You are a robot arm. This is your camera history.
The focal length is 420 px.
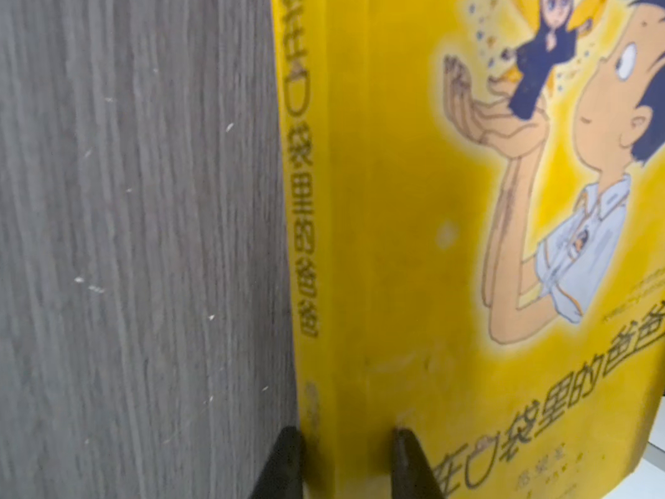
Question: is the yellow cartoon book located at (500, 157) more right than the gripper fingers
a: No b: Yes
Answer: b

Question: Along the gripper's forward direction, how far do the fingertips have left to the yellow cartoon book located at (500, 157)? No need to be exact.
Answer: 20 millimetres

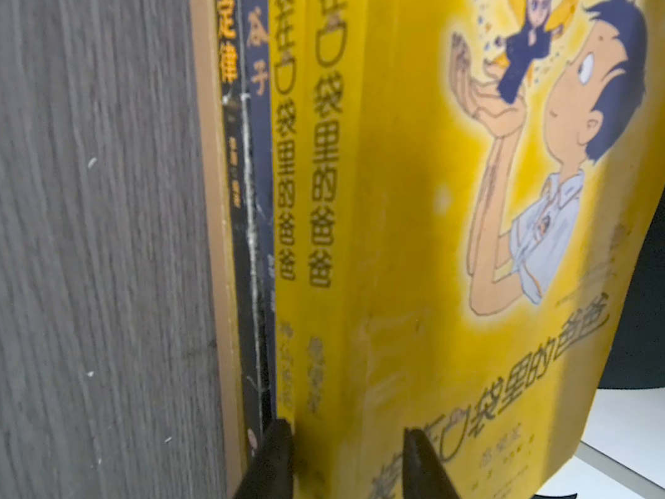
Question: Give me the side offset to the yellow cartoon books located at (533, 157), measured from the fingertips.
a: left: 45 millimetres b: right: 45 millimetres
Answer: b

